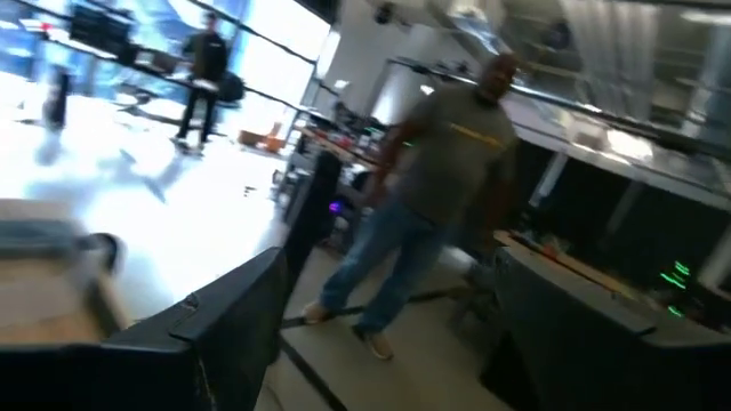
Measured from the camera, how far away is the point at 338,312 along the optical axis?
7.876 feet

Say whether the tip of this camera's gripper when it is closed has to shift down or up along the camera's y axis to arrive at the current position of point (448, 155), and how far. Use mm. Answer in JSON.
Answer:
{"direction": "up", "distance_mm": 251}

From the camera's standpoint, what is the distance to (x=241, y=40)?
466.5 cm

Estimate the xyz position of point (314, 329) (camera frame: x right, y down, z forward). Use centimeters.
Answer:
(-29.3, 72.7, 215.7)

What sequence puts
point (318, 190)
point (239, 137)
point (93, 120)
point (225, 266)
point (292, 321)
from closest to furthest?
point (318, 190)
point (292, 321)
point (225, 266)
point (93, 120)
point (239, 137)

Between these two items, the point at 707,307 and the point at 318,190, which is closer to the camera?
the point at 318,190

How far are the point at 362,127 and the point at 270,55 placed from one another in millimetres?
1779

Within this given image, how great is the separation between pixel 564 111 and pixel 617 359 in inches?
207.98

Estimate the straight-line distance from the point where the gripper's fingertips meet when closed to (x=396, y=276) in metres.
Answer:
2.011

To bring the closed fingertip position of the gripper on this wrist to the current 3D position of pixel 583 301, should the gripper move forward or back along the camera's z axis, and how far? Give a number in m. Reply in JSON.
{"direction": "back", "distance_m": 0.037}

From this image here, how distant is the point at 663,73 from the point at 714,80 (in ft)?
1.385

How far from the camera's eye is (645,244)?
350.2 centimetres

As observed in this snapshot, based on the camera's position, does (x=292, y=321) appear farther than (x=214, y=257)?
No

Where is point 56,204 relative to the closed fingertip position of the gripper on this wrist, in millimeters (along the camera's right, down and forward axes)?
(-546, -17, 528)

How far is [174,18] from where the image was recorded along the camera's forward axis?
13.435 ft

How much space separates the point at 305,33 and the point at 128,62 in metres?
2.202

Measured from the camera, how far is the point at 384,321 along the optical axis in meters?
2.166

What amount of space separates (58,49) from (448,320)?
421.3 centimetres

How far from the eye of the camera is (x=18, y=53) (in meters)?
3.226

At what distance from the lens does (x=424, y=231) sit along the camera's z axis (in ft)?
6.342

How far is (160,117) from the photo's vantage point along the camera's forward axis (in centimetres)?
439.7

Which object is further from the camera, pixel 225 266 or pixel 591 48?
pixel 591 48

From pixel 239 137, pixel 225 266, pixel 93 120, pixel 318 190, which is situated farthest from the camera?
pixel 239 137

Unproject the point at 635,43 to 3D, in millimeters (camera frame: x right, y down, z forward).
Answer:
(2720, -1611, 3691)

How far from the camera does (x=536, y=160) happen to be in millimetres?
4132

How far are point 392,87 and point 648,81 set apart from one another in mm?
2906

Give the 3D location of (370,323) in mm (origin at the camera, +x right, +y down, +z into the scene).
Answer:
(33, 703, 2187)
